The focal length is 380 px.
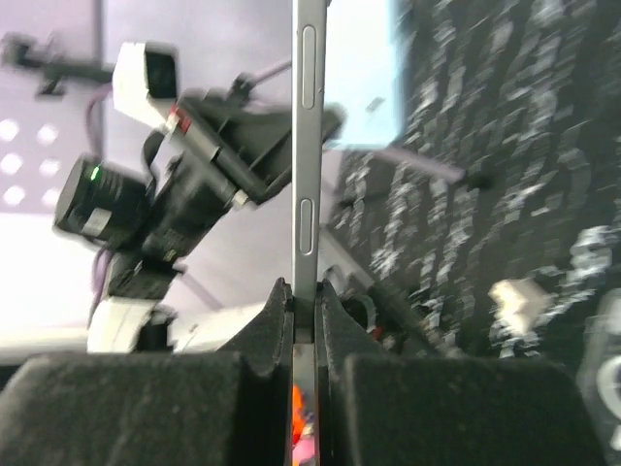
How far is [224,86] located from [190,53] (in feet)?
0.26

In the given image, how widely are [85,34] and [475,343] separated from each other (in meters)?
0.60

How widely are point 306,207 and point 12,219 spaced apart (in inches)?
31.51

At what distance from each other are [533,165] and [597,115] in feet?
0.23

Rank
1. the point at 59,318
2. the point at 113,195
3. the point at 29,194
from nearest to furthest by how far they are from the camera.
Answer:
the point at 113,195 < the point at 29,194 < the point at 59,318

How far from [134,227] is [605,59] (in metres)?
0.43

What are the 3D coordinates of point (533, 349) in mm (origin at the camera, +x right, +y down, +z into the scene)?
(222, 112, 376)

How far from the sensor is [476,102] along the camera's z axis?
460mm

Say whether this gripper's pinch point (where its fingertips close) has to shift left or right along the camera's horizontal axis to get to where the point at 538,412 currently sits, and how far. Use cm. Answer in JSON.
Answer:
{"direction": "right", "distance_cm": 2.0}

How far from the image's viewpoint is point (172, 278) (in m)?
0.38

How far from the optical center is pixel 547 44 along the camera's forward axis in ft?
1.23

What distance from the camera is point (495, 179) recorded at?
42.8 centimetres

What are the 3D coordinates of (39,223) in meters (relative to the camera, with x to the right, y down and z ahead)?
(-0.513, -0.025, 0.710)

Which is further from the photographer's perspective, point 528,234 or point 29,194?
point 29,194

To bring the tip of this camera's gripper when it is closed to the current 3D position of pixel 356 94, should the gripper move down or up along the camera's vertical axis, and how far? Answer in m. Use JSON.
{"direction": "up", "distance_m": 0.115}

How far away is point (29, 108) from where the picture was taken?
47.0 centimetres

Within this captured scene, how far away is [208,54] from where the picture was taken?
27.12 inches

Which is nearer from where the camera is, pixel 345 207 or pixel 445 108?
pixel 445 108

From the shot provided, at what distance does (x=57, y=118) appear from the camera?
1.590 ft

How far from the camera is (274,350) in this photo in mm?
79

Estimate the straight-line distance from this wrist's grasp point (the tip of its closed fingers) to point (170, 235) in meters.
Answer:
0.23

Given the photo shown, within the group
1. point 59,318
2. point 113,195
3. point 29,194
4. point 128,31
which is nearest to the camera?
point 113,195

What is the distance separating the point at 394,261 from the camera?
1.991 ft

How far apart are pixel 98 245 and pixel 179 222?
0.254 ft

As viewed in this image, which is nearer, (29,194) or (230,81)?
(29,194)

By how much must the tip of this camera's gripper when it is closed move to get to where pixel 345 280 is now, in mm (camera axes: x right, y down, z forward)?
(70, 66, 605)

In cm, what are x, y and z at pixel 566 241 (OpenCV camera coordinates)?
(23.7, 0.4, 35.0)
